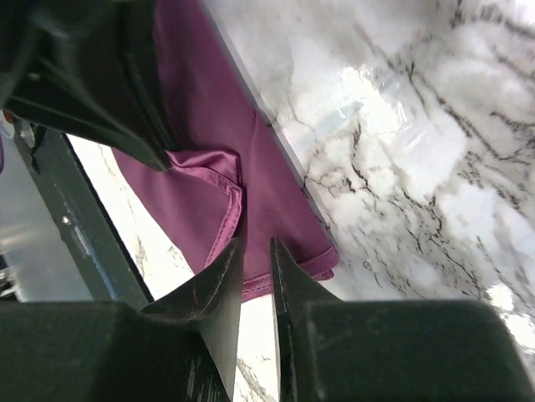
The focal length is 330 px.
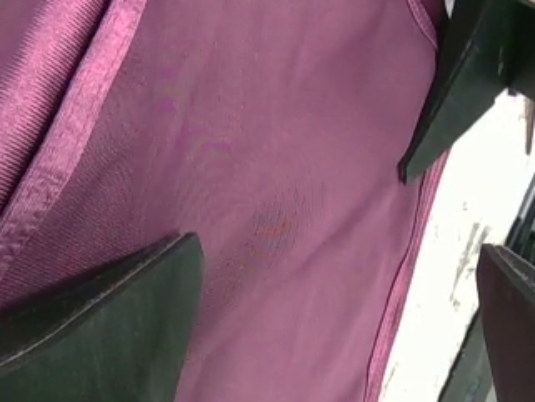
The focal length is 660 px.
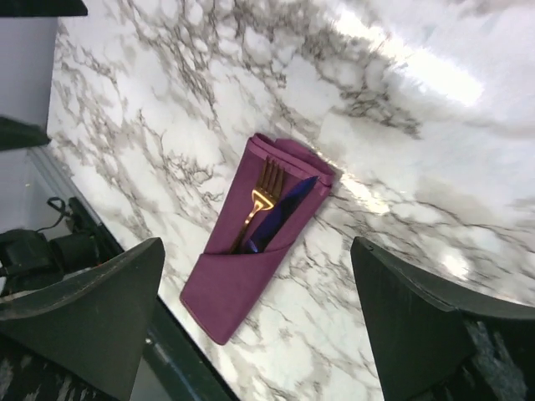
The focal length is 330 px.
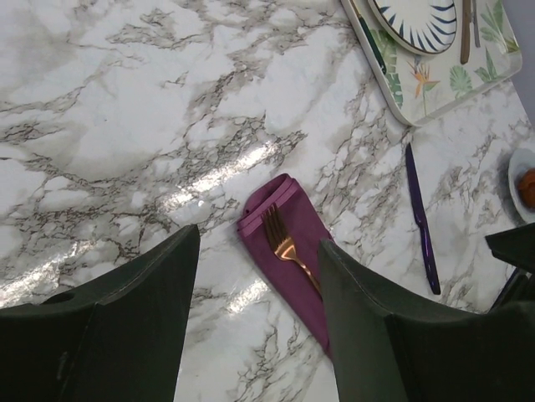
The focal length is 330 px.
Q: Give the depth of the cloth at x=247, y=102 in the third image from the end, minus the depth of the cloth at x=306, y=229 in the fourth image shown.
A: -18.2 cm.
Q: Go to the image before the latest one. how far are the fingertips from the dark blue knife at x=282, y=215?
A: Approx. 15.5 cm.
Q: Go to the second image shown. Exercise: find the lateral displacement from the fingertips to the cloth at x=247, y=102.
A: Left 2.0 cm.
